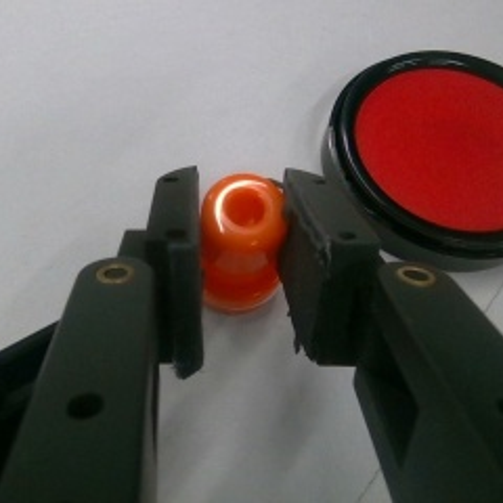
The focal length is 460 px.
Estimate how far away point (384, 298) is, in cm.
7.2
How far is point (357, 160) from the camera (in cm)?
12.3
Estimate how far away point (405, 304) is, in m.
0.07
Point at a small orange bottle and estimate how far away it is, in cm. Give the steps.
Pixel: (242, 210)
Opposite edges: (244, 175), (244, 311)
Apparent span = 311 - 175 = 136 px
Real span ≈ 3.4 cm
Distance from the camera = focal length × real span / apparent span = 460 × 3.4 / 136 = 11.5 cm
